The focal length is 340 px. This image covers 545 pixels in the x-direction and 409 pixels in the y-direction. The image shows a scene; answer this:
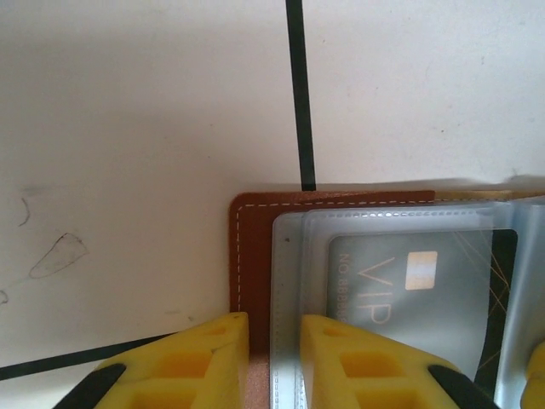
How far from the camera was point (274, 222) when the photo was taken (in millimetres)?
89

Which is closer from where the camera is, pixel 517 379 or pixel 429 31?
pixel 429 31

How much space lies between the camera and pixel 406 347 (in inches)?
2.76

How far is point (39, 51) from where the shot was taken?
7.2cm

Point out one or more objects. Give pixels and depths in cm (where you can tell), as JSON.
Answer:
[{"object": "dark card", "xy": [426, 290], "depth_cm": 9.8}, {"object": "clear sleeve", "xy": [298, 256]}]

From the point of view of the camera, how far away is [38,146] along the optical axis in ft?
0.250

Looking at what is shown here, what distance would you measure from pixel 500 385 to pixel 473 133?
0.271 feet

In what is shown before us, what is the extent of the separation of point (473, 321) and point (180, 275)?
0.088 meters

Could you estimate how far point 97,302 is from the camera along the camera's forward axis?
8.8 cm

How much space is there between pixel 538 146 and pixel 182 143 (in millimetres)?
103

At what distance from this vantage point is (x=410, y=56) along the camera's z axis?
0.086m

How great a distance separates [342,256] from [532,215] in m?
0.060

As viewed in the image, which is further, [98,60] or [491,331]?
[491,331]

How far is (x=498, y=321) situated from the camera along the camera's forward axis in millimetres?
104

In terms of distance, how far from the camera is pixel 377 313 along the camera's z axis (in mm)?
97

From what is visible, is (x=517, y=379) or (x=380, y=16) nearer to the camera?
(x=380, y=16)

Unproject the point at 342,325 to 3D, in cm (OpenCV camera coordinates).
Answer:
(1.7, 2.9, 8.1)

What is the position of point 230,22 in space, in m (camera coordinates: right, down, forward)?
(-0.009, -0.042, 0.077)
